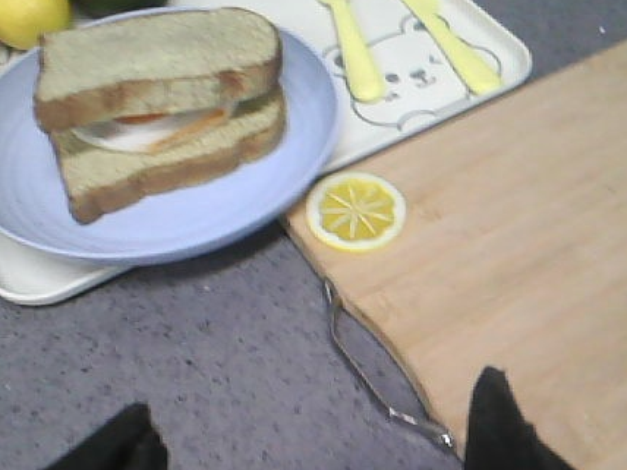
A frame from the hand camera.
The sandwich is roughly 14.7 centimeters across.
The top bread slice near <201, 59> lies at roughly 40.9 centimeters from the camera.
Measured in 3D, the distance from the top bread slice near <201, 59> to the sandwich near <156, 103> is 3.9 centimeters.
